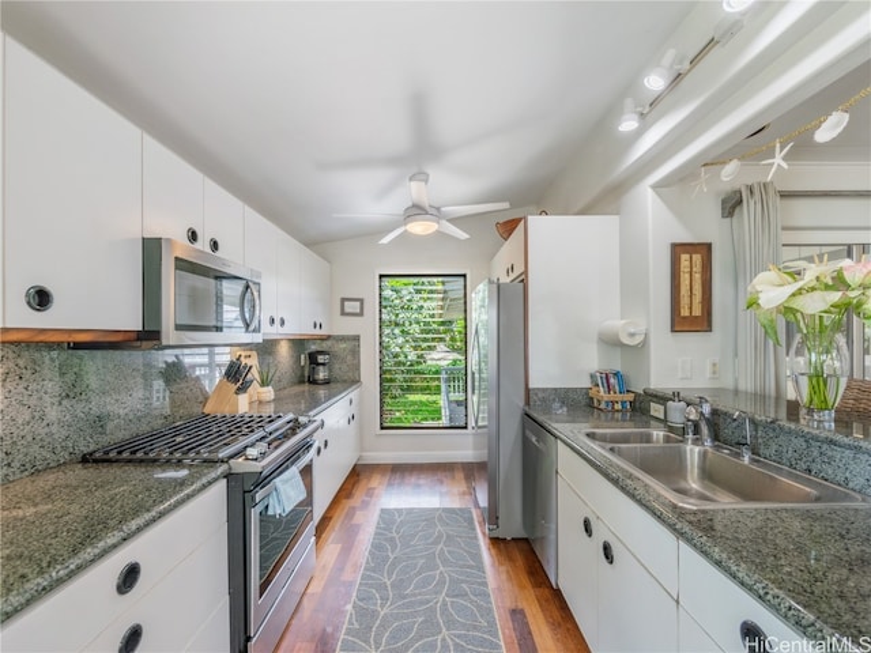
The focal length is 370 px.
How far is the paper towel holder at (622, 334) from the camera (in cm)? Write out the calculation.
Edge pixels: (598, 330), (646, 334)
True size ≈ 29.1 cm
Size in the image = √((646 − 598)² + (334 − 330)²) = 48 px
Distance = focal length × true size / size in the image = 370 × 29.1 / 48 = 224.3 cm
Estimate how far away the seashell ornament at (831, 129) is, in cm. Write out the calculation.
Edge pixels: (846, 111), (818, 143)
True size ≈ 14.8 cm
Size in the image = √((846 − 818)² + (143 − 111)²) = 43 px
Distance = focal length × true size / size in the image = 370 × 14.8 / 43 = 127.3 cm
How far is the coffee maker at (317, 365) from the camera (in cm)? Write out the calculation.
Edge pixels: (319, 349), (319, 384)
True size ≈ 36.1 cm
Size in the image = 384 − 349 = 35 px
Distance = focal length × true size / size in the image = 370 × 36.1 / 35 = 381.6 cm
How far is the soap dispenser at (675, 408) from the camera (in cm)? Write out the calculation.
Edge pixels: (677, 390), (674, 425)
True size ≈ 17.6 cm
Size in the image = √((677 − 674)² + (425 − 390)²) = 35 px
Distance = focal length × true size / size in the image = 370 × 17.6 / 35 = 186.1 cm
